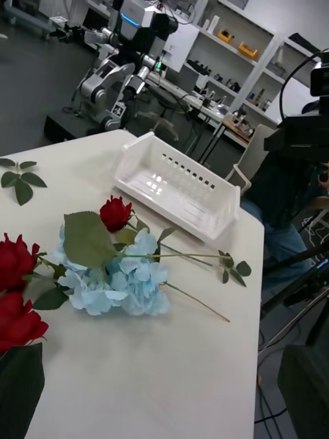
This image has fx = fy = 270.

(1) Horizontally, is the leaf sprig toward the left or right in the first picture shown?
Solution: left
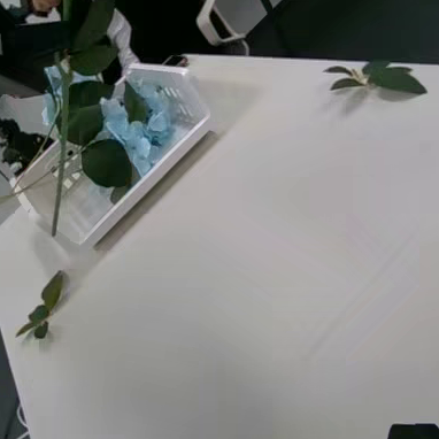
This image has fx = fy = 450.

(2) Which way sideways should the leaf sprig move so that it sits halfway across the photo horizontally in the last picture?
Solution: left
